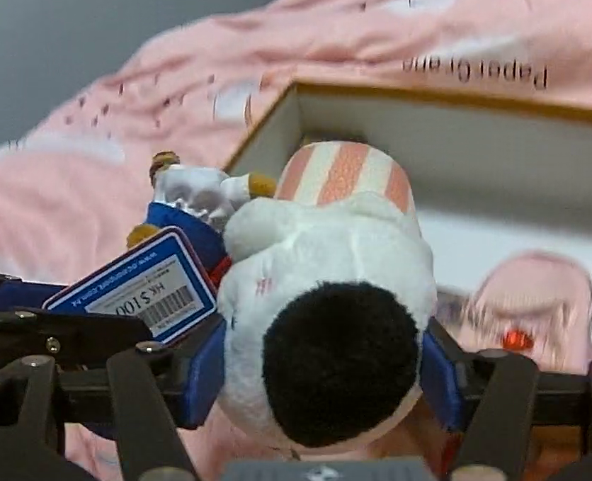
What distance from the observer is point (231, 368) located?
0.431 ft

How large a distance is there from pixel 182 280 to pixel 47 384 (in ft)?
0.364

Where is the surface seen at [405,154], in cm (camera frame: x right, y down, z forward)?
(9.8, -7.6, 46.3)

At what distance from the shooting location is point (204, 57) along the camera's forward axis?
688 mm

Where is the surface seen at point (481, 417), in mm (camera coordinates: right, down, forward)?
(28, 27, 74)

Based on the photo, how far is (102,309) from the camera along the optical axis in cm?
17.8

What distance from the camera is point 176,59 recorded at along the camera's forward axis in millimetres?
713

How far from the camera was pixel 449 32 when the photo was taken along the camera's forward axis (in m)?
0.597

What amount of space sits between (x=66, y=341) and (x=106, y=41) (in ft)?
5.294

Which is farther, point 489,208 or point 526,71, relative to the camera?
point 526,71

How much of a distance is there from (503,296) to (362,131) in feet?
0.670

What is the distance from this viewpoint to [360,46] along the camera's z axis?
2.069ft

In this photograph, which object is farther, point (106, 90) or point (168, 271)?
point (106, 90)

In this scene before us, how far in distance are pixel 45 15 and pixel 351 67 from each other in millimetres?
1143

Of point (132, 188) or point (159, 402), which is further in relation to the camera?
point (132, 188)

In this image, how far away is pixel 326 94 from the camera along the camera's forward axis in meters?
0.452

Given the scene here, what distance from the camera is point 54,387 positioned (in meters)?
0.085
